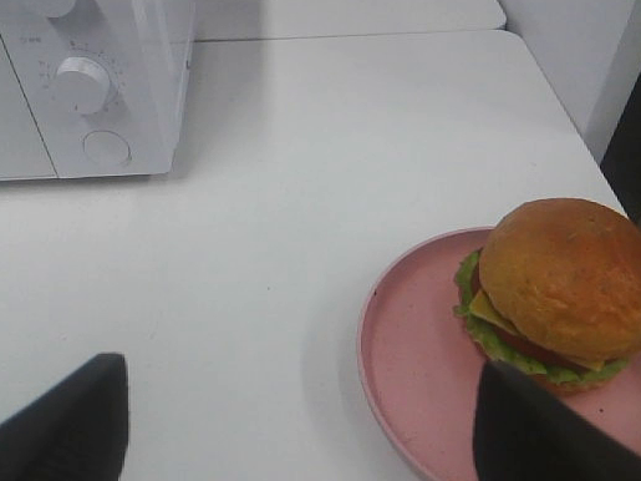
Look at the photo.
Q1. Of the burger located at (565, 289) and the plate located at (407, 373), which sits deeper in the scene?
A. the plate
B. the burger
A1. A.

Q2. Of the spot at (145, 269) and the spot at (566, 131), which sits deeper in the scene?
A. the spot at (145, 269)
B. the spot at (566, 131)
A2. B.

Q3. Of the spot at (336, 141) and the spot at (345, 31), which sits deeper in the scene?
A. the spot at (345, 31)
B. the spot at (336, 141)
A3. A.

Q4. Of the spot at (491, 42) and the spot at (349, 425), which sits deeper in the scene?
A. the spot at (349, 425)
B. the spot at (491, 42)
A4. B.

